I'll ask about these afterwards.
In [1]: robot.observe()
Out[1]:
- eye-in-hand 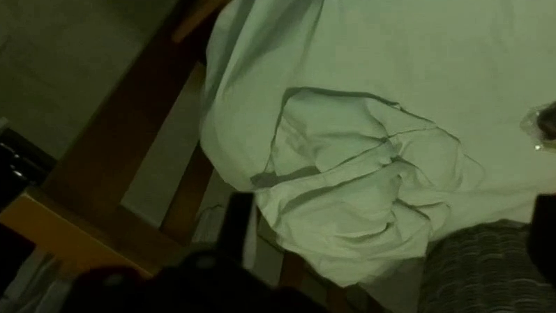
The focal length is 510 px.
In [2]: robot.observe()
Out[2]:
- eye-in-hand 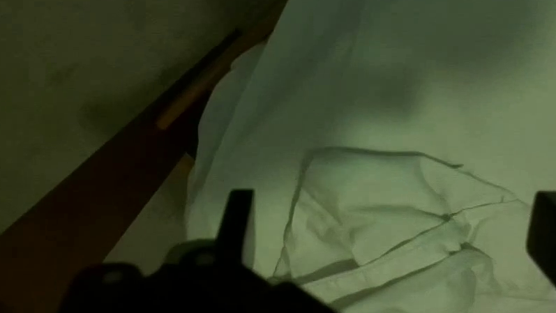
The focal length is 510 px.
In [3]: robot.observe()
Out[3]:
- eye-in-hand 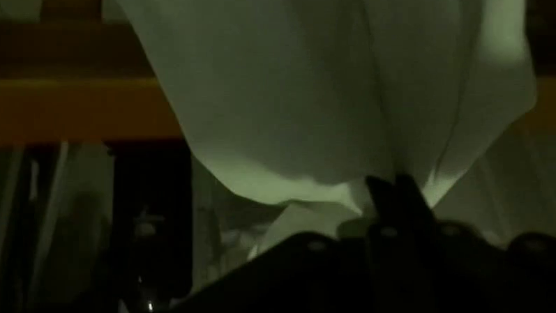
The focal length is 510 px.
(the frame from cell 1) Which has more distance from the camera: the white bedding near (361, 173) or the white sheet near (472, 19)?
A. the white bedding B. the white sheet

A. the white bedding

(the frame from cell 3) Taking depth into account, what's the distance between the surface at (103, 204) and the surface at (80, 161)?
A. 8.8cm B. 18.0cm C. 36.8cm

B. 18.0cm

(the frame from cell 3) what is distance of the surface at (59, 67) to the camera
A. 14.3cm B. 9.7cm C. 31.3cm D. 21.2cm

C. 31.3cm

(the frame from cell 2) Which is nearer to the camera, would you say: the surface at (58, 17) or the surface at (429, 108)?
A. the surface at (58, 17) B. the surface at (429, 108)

B. the surface at (429, 108)

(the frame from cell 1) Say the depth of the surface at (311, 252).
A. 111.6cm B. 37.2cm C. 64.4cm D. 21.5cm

C. 64.4cm

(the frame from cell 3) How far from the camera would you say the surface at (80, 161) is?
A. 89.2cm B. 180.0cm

B. 180.0cm

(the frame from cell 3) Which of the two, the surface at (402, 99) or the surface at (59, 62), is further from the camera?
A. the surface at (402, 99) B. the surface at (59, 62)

B. the surface at (59, 62)

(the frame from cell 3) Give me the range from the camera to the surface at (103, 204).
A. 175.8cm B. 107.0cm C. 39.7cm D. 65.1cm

A. 175.8cm

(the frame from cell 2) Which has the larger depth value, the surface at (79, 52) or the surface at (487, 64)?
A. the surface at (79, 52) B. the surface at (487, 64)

A. the surface at (79, 52)

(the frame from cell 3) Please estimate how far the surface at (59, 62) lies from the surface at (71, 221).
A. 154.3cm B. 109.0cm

A. 154.3cm

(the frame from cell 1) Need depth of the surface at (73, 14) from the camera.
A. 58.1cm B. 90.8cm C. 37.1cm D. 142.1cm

D. 142.1cm

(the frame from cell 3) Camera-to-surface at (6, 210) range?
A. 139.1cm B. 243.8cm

A. 139.1cm

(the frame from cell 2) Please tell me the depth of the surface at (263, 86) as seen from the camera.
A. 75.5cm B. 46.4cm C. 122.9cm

B. 46.4cm

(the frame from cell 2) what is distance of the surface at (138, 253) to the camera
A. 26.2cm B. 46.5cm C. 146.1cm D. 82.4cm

C. 146.1cm

